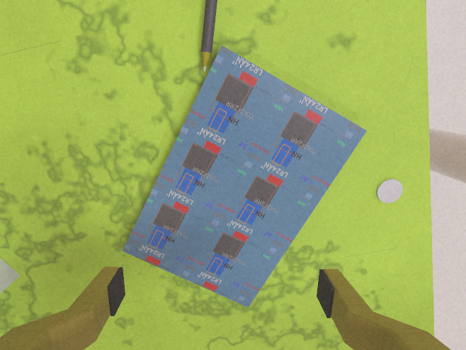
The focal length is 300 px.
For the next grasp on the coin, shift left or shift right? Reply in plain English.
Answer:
The answer is right.
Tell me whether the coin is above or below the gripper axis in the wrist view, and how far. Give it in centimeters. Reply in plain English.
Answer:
Just 0.6 cm up.
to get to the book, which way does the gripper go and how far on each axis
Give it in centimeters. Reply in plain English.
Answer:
Move 1.5 cm to the right, 1.8 cm up and 11.0 cm forward.
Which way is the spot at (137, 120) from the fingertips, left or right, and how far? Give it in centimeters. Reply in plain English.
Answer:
Around 6.3 cm to the left.
